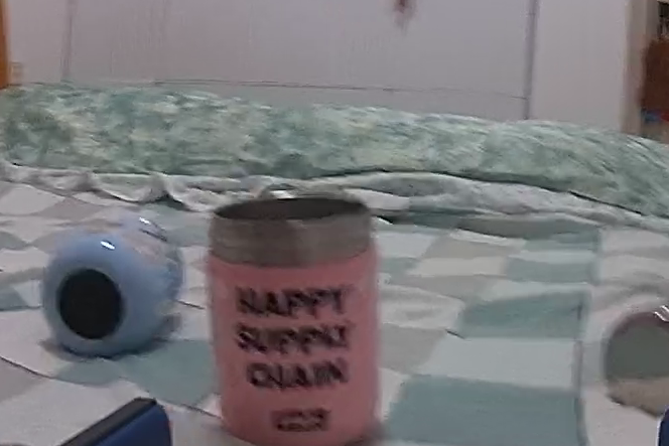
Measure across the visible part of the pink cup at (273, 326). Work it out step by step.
Actual size ≈ 7.9 cm
Opposite edges: (210, 329), (378, 323)
Apparent size = √((378 - 210)² + (329 - 323)²) = 168 px
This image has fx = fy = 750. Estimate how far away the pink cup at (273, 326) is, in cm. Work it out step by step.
Distance from the camera = focal length × actual size / apparent size = 750 × 7.9 / 168 = 35.3 cm
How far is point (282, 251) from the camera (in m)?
0.320
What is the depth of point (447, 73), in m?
2.379
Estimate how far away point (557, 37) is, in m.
2.303
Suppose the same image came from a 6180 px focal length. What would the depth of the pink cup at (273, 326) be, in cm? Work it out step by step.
Distance from the camera = focal length × actual size / apparent size = 6180 × 7.9 / 168 = 290.6 cm
